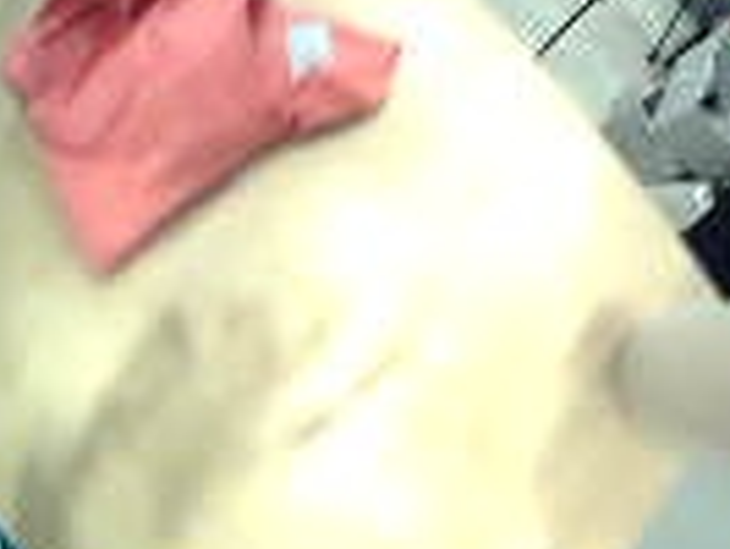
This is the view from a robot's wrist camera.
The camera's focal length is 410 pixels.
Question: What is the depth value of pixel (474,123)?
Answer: From the viewpoint of this photo, pixel (474,123) is 40.7cm away.

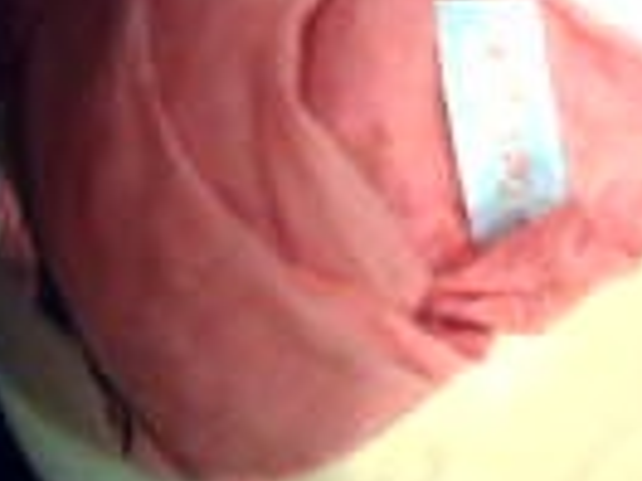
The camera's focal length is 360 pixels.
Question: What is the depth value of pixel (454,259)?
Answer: From the viewpoint of this photo, pixel (454,259) is 13.2cm away.

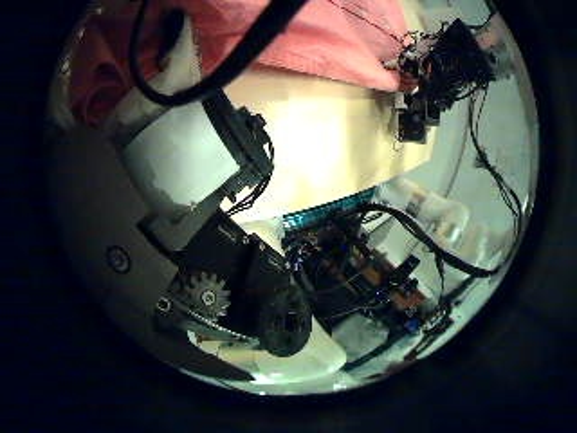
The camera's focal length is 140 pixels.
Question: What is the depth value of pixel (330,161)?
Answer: From the viewpoint of this photo, pixel (330,161) is 23.5cm away.

